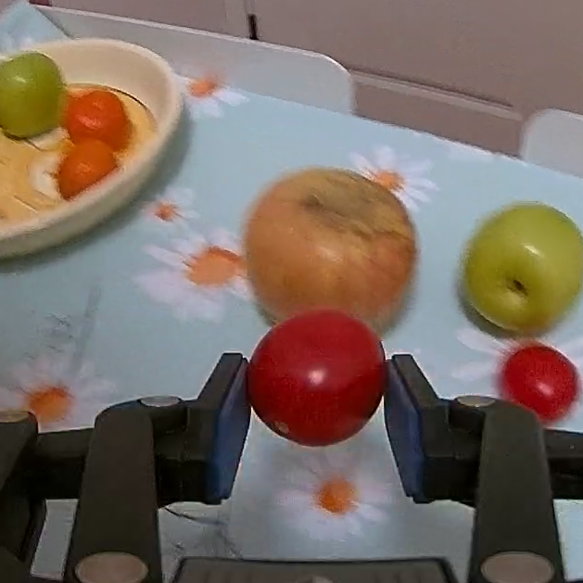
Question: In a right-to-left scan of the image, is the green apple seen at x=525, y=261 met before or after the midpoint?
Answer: before

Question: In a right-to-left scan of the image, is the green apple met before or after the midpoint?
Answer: before

